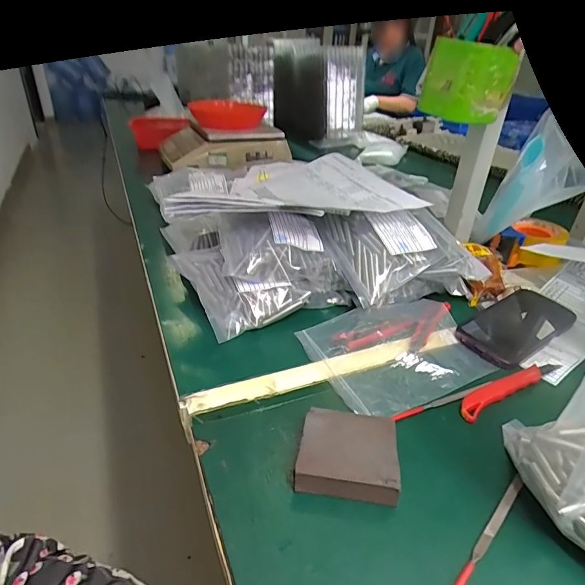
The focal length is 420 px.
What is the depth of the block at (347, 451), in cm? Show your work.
Edges: (295, 460), (400, 476)
Real size parallel to the image plane: about 9.0 cm
Apparent size = sqrt((400 - 295)^2 + (476 - 460)^2) = 106 px
Depth = focal length * real size / apparent size = 420 * 9.0 / 106 = 35.7 cm
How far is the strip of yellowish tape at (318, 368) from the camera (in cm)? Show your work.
Edges: (180, 408), (455, 336)
Real size parallel to the image plane: about 31.2 cm
Apparent size = sqrt((455 - 180)^2 + (408 - 336)^2) = 284 px
Depth = focal length * real size / apparent size = 420 * 31.2 / 284 = 46.1 cm
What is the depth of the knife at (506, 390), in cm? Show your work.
Edges: (466, 422), (557, 364)
Real size parallel to the image plane: about 11.5 cm
Apparent size = sqrt((557 - 466)^2 + (422 - 364)^2) = 108 px
Depth = focal length * real size / apparent size = 420 * 11.5 / 108 = 44.7 cm
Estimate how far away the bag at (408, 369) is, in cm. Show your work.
Edges: (295, 334), (497, 370)
Real size parallel to the image plane: about 24.1 cm
Apparent size = sqrt((497 - 295)^2 + (370 - 334)^2) = 205 px
Depth = focal length * real size / apparent size = 420 * 24.1 / 205 = 49.4 cm
